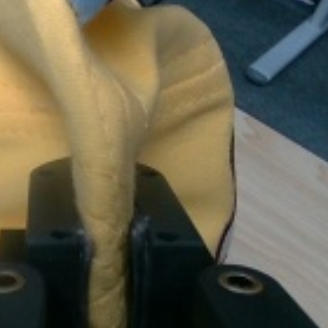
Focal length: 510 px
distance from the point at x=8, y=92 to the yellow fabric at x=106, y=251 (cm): 5.4
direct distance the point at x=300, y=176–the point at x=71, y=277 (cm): 44.7
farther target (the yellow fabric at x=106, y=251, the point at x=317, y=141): point at x=317, y=141
